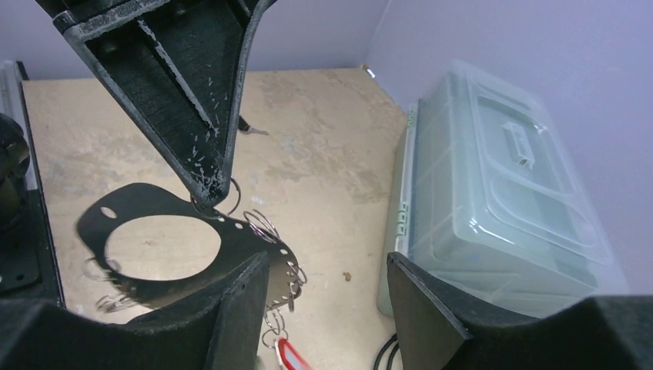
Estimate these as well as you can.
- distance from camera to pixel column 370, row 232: 22 inches
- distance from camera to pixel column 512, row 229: 13 inches
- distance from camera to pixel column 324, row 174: 24 inches
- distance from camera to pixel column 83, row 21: 4 inches
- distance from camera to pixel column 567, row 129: 23 inches
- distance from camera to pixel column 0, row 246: 14 inches
